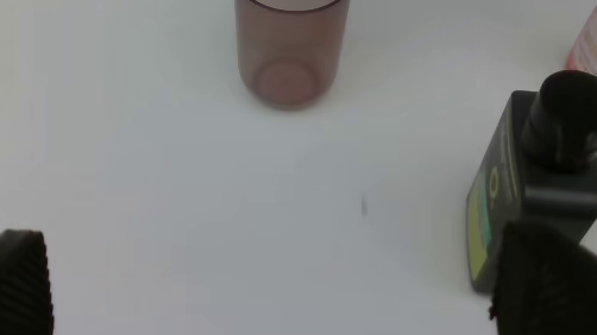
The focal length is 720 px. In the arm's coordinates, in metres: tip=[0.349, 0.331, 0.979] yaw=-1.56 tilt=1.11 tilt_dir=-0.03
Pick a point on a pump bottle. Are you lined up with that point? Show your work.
Pump bottle: at (544, 181)
Going straight down, the gripper lands: below the image
Gap right in the image: about 0.132 m
Gap up in the image: about 0.107 m
Image right, in the arm's axes = (cos(yaw), sin(yaw)) = (cos(-1.56), sin(-1.56)) = (0.011, -1.000)
Image up, in the arm's axes = (-sin(yaw), cos(yaw)) = (1.000, 0.011)
Move = gap right * image right + gap up * image up = 0.132 * (0.011, -1.000) + 0.107 * (1.000, 0.011) = (0.108, -0.131) m
New position = tip + move = (0.349, 0.331) + (0.108, -0.131) = (0.457, 0.200) m
Distance to move = sqrt(0.108^2 + (-0.131)^2) = 0.170 m
Lined up (within 0.02 m)? 0.170 >= 0.02, so no
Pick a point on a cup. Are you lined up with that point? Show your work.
Cup: at (290, 19)
Going straight down, the gripper lands: below the image
Gap right in the image: about 0.031 m
Gap up in the image: about 0.220 m
Image right, in the arm's axes = (cos(yaw), sin(yaw)) = (cos(-1.56), sin(-1.56)) = (0.011, -1.000)
Image up, in the arm's axes = (-sin(yaw), cos(yaw)) = (1.000, 0.011)
Move = gap right * image right + gap up * image up = 0.031 * (0.011, -1.000) + 0.220 * (1.000, 0.011) = (0.220, -0.029) m
New position = tip + move = (0.349, 0.331) + (0.220, -0.029) = (0.569, 0.302) m
Distance to move = sqrt(0.220^2 + (-0.029)^2) = 0.222 m
Lined up (within 0.02 m)? 0.222 >= 0.02, so no
